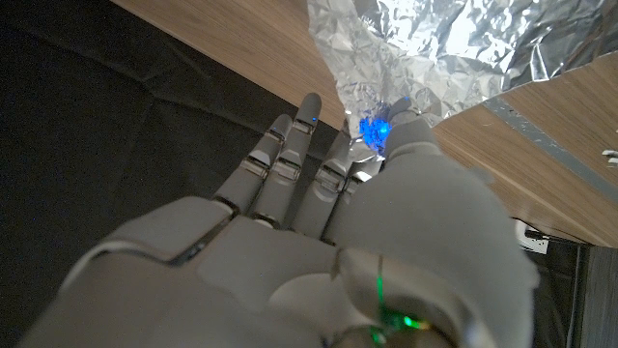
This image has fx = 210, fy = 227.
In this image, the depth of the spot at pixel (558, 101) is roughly 21.8 centimeters.
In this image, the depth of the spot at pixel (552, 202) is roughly 41.1 centimeters.
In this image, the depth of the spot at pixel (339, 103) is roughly 37.5 centimeters.
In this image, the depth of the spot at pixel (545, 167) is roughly 32.2 centimeters.
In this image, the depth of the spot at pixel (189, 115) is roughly 39.8 centimeters.
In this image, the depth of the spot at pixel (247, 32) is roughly 29.9 centimeters.
